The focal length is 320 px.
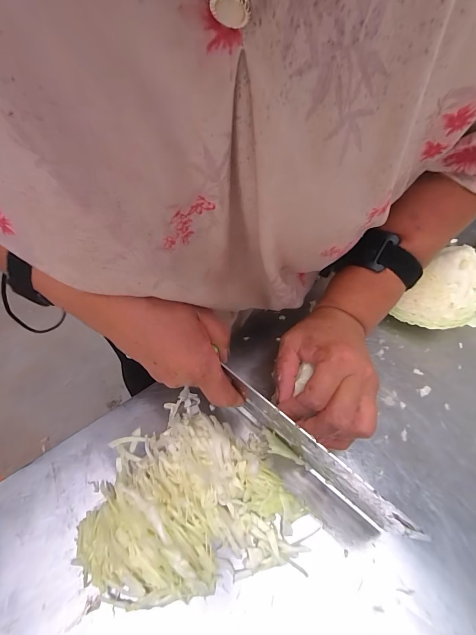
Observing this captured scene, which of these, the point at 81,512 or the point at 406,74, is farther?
the point at 81,512

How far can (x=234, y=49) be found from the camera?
0.395ft

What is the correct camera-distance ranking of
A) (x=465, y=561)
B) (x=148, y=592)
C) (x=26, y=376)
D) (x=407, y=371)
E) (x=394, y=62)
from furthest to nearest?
(x=26, y=376)
(x=407, y=371)
(x=465, y=561)
(x=148, y=592)
(x=394, y=62)

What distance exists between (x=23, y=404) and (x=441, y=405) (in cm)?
123.4

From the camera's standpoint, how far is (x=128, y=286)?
0.198 metres

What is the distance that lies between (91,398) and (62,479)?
2.966ft

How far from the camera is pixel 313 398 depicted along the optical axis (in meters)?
0.239

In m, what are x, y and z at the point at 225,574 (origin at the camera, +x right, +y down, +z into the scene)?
(-0.010, 0.195, 0.239)

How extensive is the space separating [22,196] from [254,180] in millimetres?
121

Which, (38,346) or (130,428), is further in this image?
(38,346)

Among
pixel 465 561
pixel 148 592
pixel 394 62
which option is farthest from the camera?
pixel 465 561

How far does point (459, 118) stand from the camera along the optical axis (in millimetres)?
185

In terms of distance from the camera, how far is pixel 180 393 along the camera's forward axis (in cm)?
32.4

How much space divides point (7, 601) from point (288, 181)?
1.131 ft

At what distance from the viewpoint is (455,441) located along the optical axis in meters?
0.307

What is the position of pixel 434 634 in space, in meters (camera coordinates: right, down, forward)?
(0.142, 0.228, 0.227)

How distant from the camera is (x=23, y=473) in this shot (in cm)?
28.2

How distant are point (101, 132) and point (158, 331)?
121 millimetres

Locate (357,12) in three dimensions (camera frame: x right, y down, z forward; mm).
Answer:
(44, -111, 115)

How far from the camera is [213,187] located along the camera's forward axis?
171mm

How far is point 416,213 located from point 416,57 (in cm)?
16.0

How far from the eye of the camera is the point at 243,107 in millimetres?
139

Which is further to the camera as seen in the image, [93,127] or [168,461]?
[168,461]
